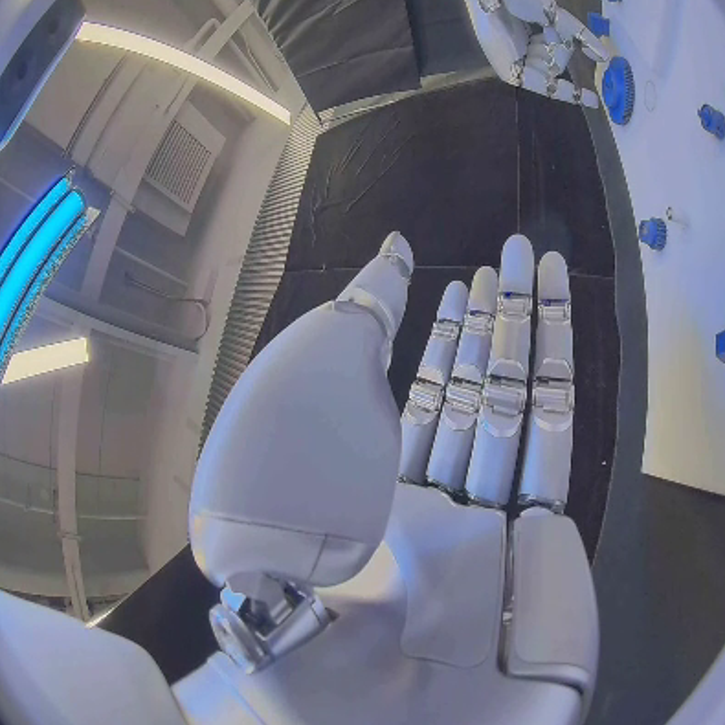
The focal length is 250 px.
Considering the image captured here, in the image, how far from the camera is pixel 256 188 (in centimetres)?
156.4

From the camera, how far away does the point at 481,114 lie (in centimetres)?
71.0

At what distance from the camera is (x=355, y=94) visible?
1.019m

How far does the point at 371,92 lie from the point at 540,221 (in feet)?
3.342

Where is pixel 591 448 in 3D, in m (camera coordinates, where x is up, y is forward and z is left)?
(-0.181, 0.439, -0.550)

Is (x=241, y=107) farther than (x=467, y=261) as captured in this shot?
Yes

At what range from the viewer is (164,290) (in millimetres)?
1555

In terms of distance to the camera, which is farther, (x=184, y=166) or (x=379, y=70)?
(x=184, y=166)

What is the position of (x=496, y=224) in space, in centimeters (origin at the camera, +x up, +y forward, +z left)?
(33.0, 64.1, -40.5)

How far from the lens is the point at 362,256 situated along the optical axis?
2.930ft

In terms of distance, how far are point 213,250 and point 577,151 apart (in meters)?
2.156

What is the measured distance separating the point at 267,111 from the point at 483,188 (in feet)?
5.165

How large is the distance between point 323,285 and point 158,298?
59.59 inches

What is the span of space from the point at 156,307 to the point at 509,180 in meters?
2.235

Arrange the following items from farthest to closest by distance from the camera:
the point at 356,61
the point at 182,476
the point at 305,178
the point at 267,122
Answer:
the point at 267,122, the point at 182,476, the point at 305,178, the point at 356,61

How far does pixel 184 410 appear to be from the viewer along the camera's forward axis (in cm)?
157.3

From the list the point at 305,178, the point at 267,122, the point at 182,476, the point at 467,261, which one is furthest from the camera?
the point at 267,122

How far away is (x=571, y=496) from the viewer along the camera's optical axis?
44.1 centimetres

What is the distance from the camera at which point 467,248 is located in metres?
0.686

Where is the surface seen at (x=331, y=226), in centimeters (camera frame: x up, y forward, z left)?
(47.0, 101.6, 13.9)

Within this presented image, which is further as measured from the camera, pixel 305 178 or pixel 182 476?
pixel 182 476

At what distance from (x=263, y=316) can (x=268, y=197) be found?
2.314 feet

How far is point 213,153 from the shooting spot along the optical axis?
1.619 m
